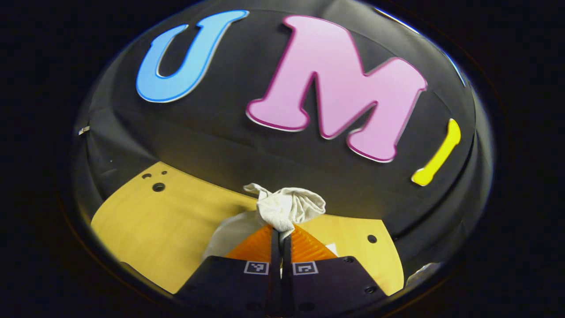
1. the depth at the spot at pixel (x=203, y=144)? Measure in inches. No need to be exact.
12 inches
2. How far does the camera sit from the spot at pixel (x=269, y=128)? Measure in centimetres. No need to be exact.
27 centimetres
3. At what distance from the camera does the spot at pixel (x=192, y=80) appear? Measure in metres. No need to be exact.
0.20 metres
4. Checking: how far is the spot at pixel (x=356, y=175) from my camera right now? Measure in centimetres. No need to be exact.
32 centimetres
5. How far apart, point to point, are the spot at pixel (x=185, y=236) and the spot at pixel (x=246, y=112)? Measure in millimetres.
378 millimetres
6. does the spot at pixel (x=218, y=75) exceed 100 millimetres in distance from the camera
yep
